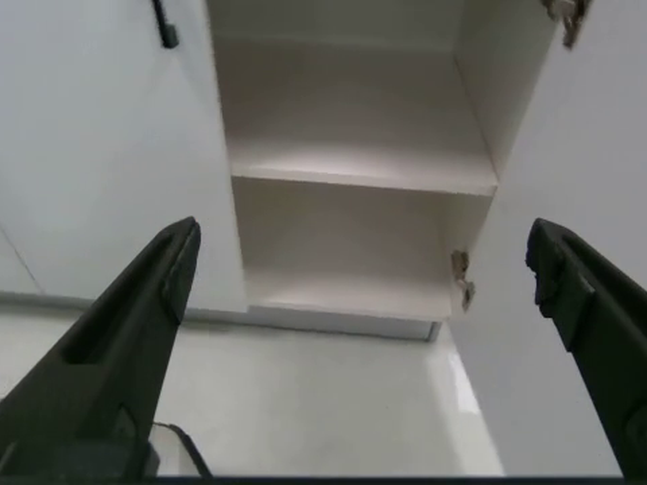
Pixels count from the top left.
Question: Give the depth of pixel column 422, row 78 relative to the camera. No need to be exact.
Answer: 0.80 meters

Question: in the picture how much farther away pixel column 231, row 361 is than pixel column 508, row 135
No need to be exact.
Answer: 0.27 meters

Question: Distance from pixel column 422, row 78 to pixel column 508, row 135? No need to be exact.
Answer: 0.29 meters

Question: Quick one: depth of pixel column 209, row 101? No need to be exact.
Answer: 0.53 meters

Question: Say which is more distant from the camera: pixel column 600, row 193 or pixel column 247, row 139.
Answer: Pixel column 247, row 139

